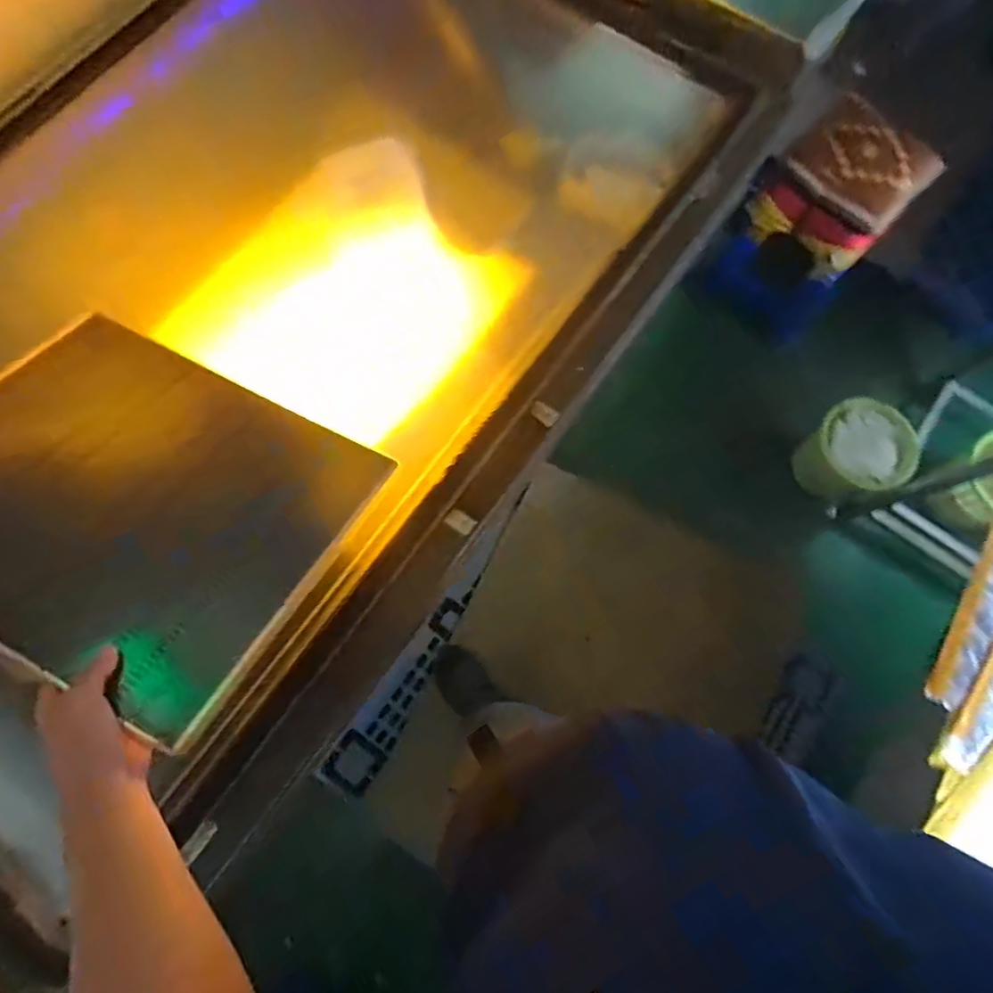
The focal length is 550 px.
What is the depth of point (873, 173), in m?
1.37
